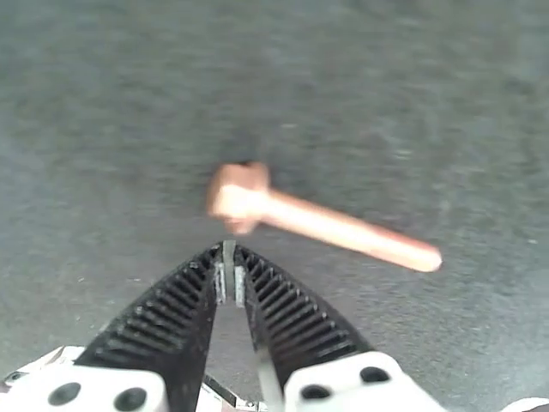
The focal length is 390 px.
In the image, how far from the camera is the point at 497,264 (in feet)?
0.433

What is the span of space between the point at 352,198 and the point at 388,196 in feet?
0.036

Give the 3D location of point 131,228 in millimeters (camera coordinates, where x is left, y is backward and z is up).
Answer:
(52, -149, -10)

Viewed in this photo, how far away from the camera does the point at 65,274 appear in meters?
0.176

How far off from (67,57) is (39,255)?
99 millimetres

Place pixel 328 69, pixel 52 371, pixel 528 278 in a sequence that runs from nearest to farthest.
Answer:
pixel 52 371, pixel 328 69, pixel 528 278

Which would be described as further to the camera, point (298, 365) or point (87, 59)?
point (87, 59)

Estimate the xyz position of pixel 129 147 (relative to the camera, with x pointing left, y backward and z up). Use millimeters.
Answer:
(43, -123, 17)

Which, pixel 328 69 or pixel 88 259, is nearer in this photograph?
pixel 328 69

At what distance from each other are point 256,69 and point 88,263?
117 mm

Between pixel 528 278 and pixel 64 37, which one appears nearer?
pixel 64 37

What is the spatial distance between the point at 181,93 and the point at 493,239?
0.107m

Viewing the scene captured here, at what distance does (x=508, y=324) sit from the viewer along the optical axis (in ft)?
0.494

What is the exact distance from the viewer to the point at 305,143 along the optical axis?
4.45 inches

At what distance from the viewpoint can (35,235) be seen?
0.527ft

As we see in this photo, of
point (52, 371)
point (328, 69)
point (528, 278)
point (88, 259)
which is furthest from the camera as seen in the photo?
point (88, 259)

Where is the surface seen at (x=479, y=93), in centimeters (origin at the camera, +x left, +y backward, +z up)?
(-5.3, -9.7, 2.7)

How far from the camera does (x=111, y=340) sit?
84mm

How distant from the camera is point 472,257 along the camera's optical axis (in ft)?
0.433

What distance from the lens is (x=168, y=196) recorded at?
0.134 m

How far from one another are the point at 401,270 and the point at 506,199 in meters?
0.044

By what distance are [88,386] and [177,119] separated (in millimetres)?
72

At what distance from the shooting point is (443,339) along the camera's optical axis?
16.5 centimetres
